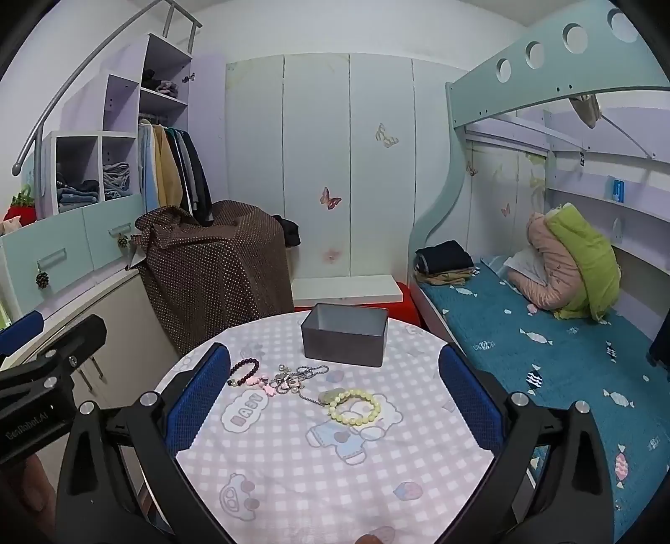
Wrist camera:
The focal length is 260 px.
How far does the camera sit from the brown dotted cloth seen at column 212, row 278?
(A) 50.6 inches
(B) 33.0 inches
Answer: (B)
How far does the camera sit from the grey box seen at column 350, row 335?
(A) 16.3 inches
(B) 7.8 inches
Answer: (A)
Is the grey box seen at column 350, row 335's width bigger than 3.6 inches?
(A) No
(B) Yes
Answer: (B)
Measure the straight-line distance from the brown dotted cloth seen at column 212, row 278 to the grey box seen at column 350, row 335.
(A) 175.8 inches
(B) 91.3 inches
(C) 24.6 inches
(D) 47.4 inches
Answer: (C)
